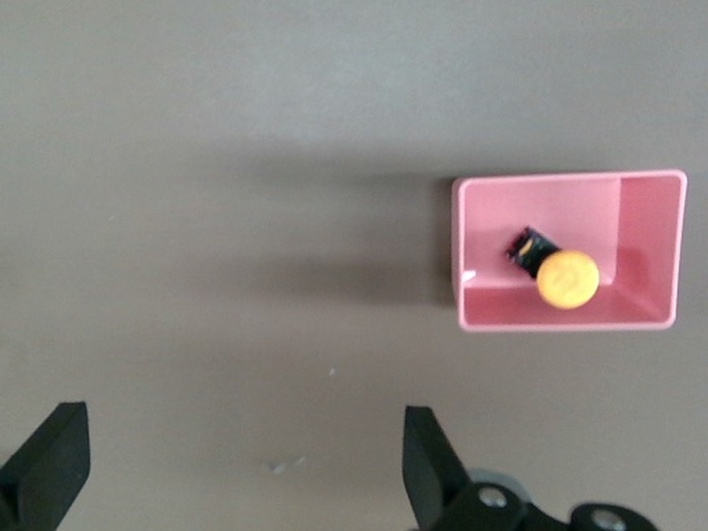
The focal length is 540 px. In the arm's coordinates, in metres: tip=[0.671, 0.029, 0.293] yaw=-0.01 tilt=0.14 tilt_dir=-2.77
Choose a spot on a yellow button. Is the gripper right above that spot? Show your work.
Yellow button: at (564, 280)
Where the gripper would land: (317, 236)
Error right in the image ~ 0.171 m
Error up in the image ~ -0.013 m
Image right, in the arm's axes = (cos(yaw), sin(yaw)) = (cos(-0.01), sin(-0.01)) = (1.000, -0.010)
Image up, in the arm's axes = (-sin(yaw), cos(yaw)) = (0.010, 1.000)
Move = error right * image right + error up * image up = 0.171 * (1.000, -0.010) + (-0.013) * (0.010, 1.000) = (0.171, -0.015) m
Target = tip + move = (0.671, 0.029) + (0.171, -0.015) = (0.842, 0.014) m
Length of the move = sqrt(0.171**2 + (-0.015)**2) = 0.172 m
Lined up (within 0.02 m)? 0.172 >= 0.02, so no
